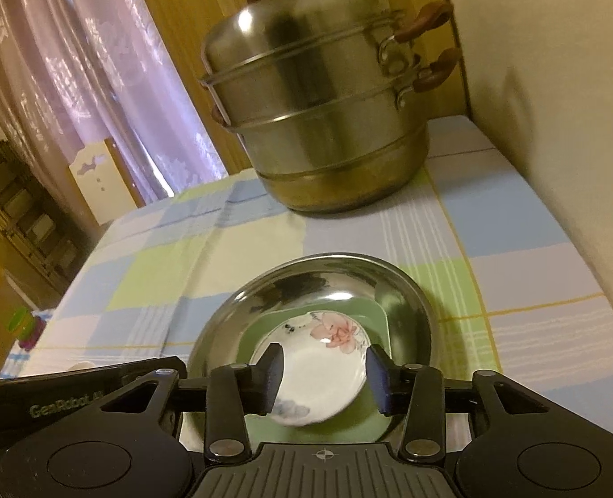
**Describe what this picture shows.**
A black gripper is in front of a metal bowl holding a green square dish and a small white floral dish, with a stacked metal pot behind them on a checked tablecloth.

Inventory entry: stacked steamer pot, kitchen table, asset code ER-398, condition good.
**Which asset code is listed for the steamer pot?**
The asset code listed for the steamer pot is ER-398.

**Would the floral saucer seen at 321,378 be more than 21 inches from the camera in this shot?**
no

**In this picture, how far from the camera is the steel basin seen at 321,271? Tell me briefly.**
About 12.4 inches.

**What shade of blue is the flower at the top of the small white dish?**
It's pink, not blue.

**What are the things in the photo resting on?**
They are on a table covered with a pastel checked cloth.

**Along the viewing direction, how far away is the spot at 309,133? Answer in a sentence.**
I'd say 14.0 inches.

